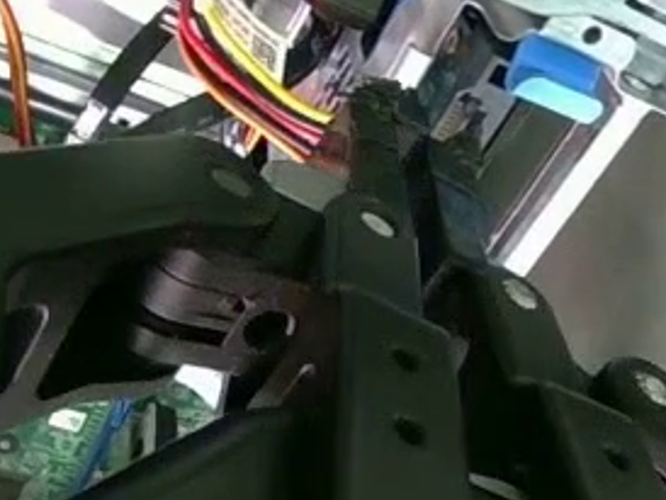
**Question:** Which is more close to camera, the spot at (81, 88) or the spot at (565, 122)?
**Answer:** the spot at (565, 122)

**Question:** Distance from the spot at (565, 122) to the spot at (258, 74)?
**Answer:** ~6 cm

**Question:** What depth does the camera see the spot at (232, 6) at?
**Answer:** ~17 cm

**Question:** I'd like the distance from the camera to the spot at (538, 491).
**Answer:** ~9 cm

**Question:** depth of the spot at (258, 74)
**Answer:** ~17 cm

